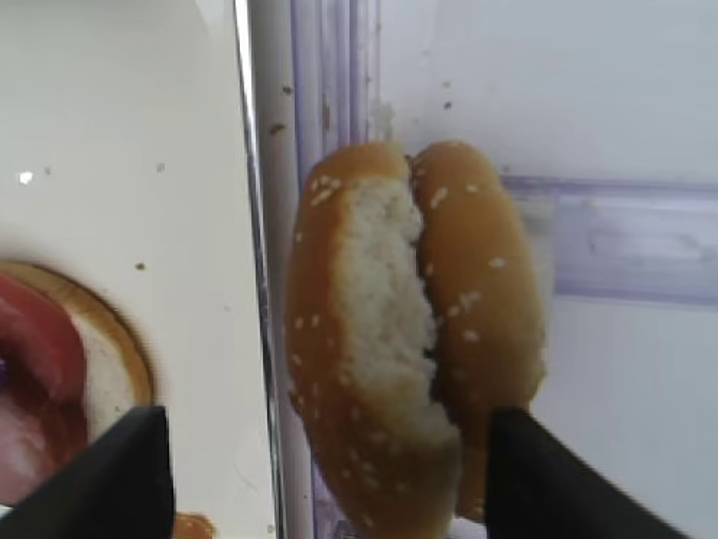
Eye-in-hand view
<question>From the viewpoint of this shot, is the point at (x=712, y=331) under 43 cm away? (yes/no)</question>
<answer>yes</answer>
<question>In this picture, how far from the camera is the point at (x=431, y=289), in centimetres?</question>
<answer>about 13.1 cm</answer>
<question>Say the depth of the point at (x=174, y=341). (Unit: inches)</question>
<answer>about 9.2 in</answer>
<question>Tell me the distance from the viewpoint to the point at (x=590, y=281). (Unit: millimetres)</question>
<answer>about 199 mm</answer>
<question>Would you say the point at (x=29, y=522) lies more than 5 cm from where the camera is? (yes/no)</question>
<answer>yes</answer>
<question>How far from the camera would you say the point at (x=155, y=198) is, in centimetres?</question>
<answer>about 21.2 cm</answer>
